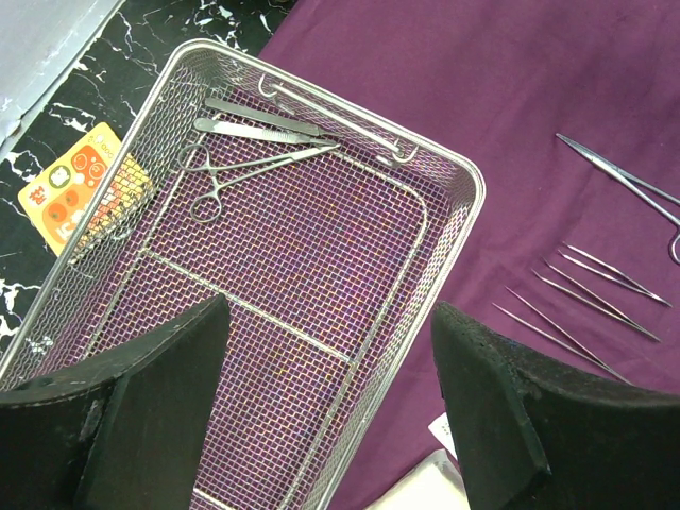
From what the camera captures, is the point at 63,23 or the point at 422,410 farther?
the point at 63,23

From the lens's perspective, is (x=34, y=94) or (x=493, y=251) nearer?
(x=493, y=251)

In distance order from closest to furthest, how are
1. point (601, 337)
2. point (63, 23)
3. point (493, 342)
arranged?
point (493, 342)
point (601, 337)
point (63, 23)

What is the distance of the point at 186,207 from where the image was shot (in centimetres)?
36.2

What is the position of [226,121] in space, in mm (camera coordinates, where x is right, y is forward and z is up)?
(-92, 364, 119)

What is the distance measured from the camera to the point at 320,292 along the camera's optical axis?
1.149 feet

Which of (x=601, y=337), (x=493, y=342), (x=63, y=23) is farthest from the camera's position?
(x=63, y=23)

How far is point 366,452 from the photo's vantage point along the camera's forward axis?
33.8 centimetres

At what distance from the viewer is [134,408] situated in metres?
0.081

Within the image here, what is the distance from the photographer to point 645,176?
1.128 feet

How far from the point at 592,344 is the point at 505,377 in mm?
309

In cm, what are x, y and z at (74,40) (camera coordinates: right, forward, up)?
(-24.0, 38.3, 20.2)

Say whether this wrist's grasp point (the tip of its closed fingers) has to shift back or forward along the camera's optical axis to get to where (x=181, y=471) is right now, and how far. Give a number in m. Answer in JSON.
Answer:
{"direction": "back", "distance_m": 0.043}

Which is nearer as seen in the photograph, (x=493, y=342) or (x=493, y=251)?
(x=493, y=342)

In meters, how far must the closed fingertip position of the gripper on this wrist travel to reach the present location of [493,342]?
0.063

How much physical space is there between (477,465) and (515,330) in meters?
0.265

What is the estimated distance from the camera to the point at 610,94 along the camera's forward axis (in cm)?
35.1

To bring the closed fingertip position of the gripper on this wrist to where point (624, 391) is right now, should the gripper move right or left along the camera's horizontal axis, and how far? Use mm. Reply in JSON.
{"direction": "right", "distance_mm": 53}

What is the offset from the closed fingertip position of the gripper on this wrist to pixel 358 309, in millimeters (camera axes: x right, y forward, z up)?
(24, 201, -25)

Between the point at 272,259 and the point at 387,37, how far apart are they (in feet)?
0.725

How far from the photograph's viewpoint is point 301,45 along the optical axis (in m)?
0.370

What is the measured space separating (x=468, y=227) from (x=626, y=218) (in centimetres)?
16.3

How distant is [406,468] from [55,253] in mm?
347

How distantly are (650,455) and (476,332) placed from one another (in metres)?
0.060

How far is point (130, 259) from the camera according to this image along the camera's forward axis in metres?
0.360

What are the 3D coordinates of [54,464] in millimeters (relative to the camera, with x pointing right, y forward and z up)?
(-40, 60, -30)

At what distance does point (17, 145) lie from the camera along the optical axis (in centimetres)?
37.9
